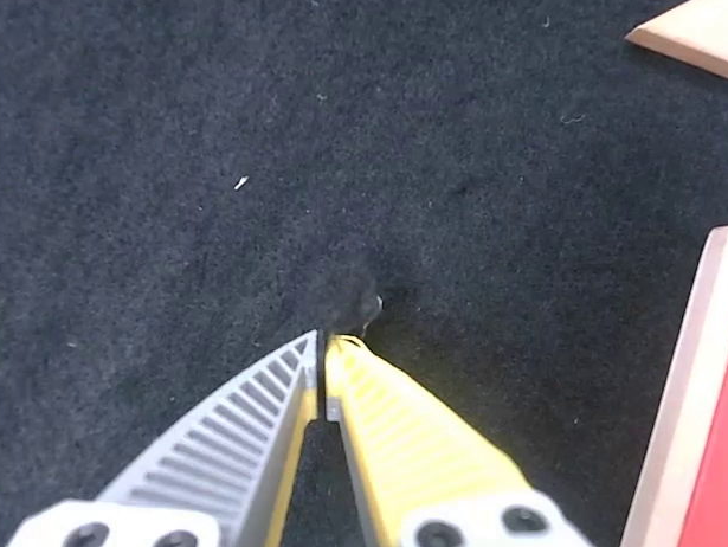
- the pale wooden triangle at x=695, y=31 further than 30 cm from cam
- No
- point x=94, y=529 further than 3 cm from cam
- Yes
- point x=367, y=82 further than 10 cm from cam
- Yes
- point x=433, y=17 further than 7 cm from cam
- Yes
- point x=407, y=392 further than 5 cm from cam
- Yes
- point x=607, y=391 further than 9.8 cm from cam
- Yes
